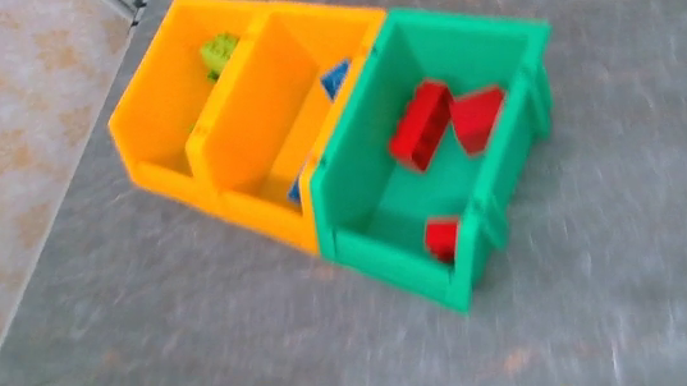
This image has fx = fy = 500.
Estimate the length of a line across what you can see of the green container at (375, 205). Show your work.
Real size: about 18.4 cm
Edges: (382, 279), (484, 18)
Size in pixels = sqrt((484 - 382)^2 + (279 - 18)^2) = 280 px
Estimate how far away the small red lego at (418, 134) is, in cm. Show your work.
Real size: about 6.6 cm
Edges: (404, 164), (443, 83)
Size in pixels = sqrt((443 - 404)^2 + (164 - 83)^2) = 90 px
Depth = focal length * real size / size in pixels = 500 * 6.6 / 90 = 36.7 cm
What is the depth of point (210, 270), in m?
0.454
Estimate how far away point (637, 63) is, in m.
0.356
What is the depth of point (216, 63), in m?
0.471
